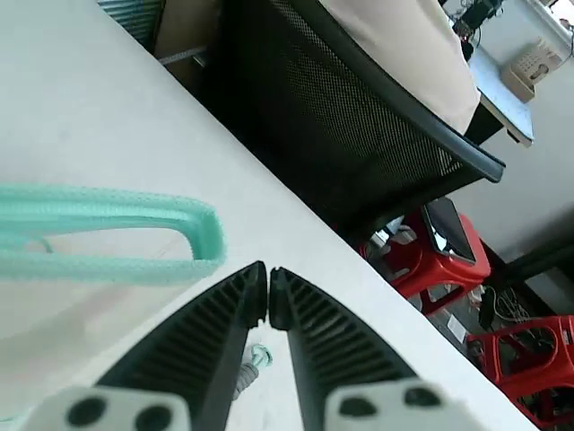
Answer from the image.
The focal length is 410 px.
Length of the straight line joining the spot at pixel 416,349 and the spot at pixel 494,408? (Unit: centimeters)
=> around 12.9 cm
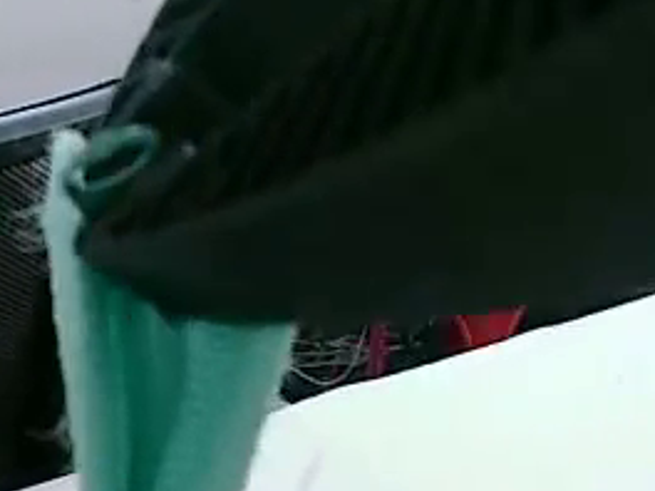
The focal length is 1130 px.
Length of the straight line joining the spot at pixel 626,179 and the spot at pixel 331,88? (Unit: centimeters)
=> around 2.3 cm
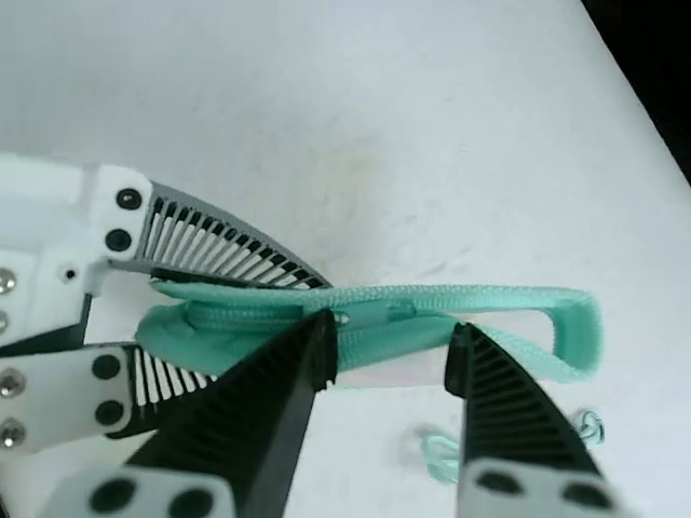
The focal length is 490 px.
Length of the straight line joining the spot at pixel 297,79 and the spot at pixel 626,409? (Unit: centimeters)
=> around 31.3 cm
